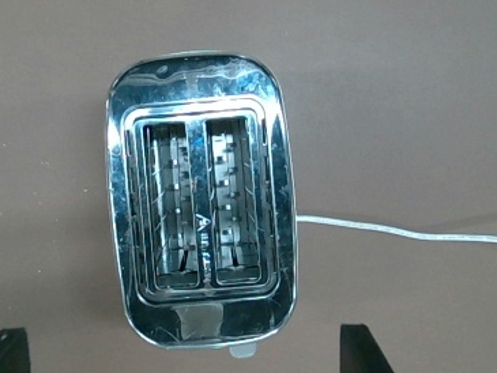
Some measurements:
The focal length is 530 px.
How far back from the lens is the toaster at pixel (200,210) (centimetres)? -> 44.5 centimetres
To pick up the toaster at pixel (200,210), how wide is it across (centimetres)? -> 15.3 centimetres
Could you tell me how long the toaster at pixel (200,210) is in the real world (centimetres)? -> 24.6 centimetres
